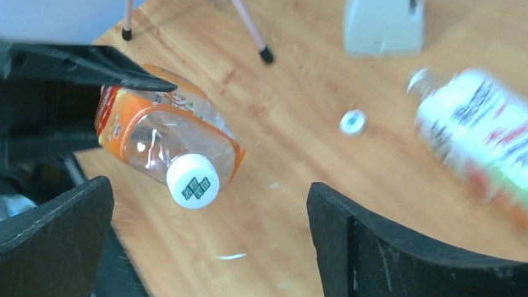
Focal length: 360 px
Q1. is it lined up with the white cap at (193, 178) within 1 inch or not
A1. no

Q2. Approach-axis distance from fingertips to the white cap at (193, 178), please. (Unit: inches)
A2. 1.4 inches

